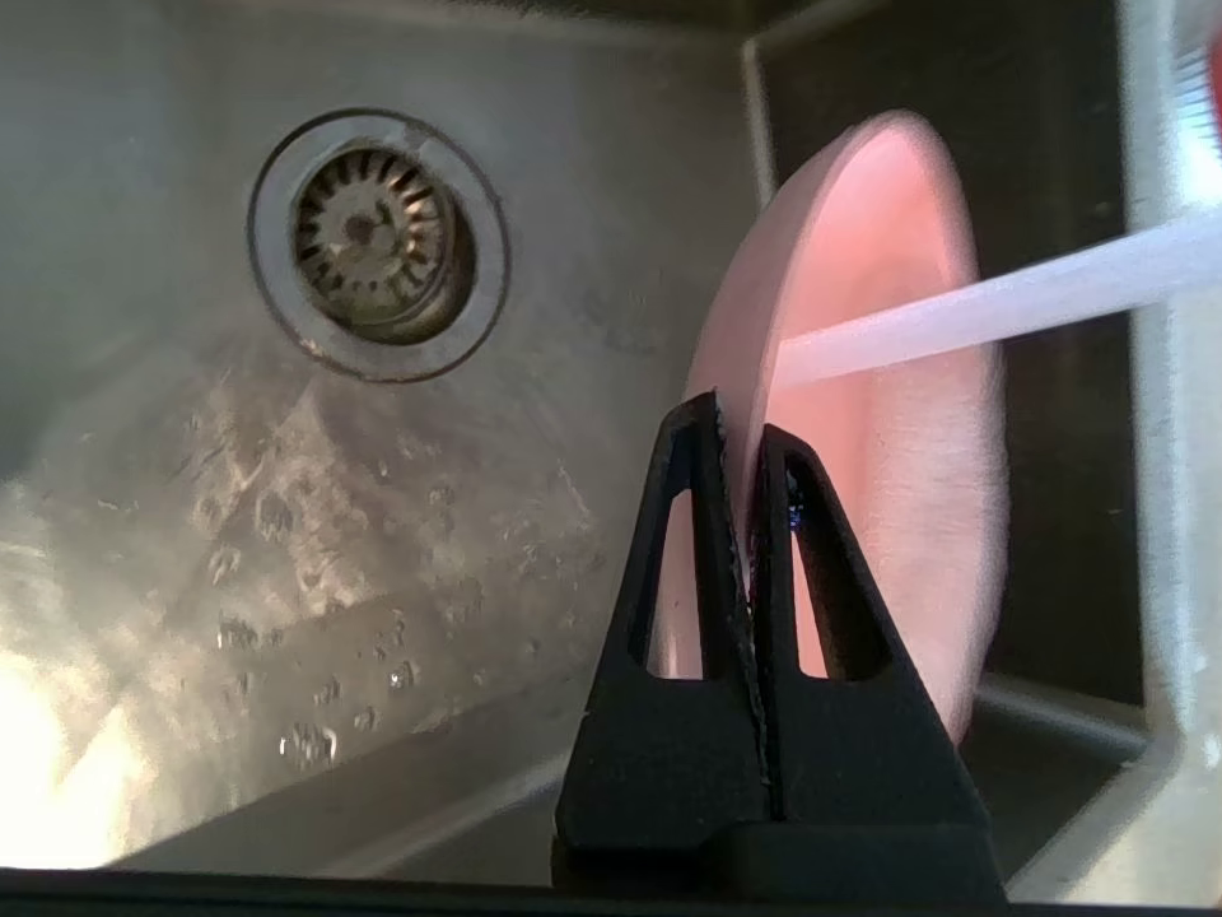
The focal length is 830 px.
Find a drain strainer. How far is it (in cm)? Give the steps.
Pixel: (378, 237)
Opposite edges: (378, 112), (378, 380)
Apparent size = 380 - 112 = 268 px
Physical size ≈ 11.9 cm
Depth = focal length × physical size / apparent size = 830 × 11.9 / 268 = 36.9 cm
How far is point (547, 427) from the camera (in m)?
0.429
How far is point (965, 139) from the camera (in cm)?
41.2
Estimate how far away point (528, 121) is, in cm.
41.4
